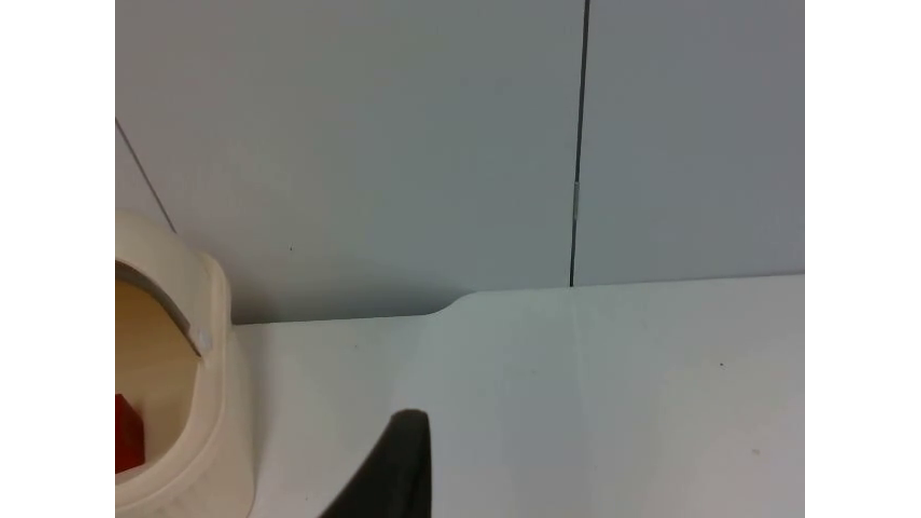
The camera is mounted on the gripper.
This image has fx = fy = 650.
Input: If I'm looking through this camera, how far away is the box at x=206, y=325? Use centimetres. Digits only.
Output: 52.2
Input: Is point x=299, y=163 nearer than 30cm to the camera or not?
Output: Nope
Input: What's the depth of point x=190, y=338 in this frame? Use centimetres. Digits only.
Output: 49.8
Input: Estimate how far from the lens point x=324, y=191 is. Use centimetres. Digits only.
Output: 63.1
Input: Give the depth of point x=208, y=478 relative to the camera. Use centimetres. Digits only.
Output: 47.9
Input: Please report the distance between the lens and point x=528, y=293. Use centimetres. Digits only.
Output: 72.4
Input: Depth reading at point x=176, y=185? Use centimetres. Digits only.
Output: 62.7
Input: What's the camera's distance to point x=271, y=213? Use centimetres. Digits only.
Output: 65.2
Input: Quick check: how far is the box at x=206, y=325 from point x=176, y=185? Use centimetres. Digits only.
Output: 17.7
